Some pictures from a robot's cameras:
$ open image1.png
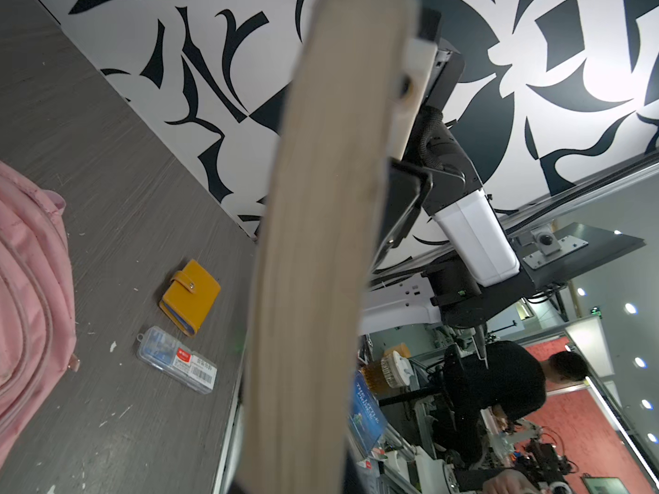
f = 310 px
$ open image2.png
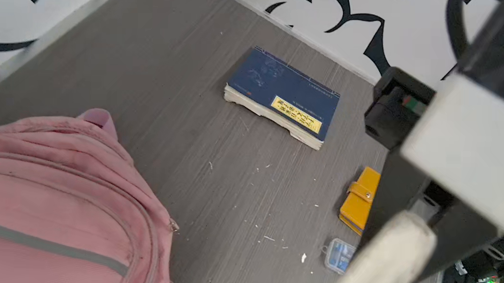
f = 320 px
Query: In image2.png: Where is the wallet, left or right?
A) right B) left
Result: A
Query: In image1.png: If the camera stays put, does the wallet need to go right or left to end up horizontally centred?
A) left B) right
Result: B
